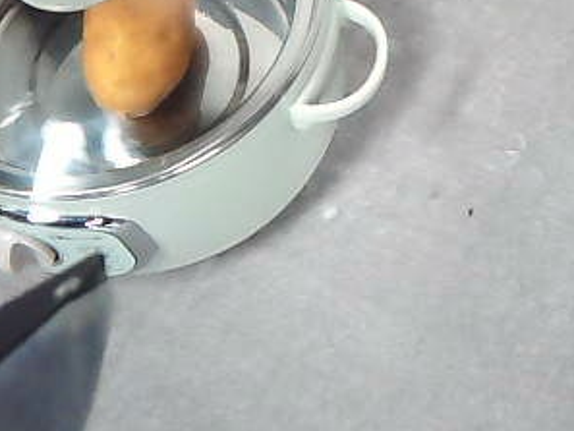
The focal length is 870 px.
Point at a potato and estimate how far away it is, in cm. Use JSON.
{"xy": [138, 33], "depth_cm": 46.8}
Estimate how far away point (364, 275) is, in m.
0.516
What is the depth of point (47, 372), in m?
0.104
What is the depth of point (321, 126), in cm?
48.7
